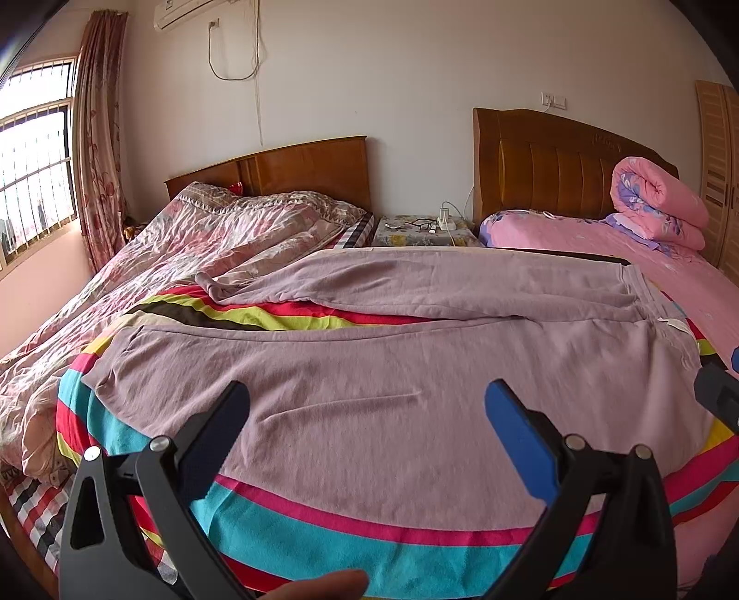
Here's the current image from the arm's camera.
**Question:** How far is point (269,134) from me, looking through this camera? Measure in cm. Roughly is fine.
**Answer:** 146 cm

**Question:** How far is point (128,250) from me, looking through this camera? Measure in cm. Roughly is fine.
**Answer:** 115 cm

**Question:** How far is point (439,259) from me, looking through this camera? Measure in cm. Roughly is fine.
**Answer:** 54 cm

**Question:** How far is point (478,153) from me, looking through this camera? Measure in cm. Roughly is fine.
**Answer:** 131 cm

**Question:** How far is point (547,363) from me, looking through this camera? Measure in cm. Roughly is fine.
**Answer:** 29 cm

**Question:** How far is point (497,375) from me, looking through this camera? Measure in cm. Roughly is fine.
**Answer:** 29 cm

